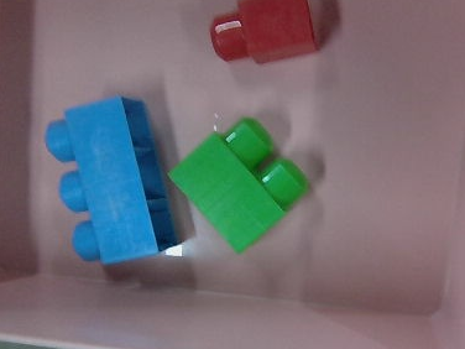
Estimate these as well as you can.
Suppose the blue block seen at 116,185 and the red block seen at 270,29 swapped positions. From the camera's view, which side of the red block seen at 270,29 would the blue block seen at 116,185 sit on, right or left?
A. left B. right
B

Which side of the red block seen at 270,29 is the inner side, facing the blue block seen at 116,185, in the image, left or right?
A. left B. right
A

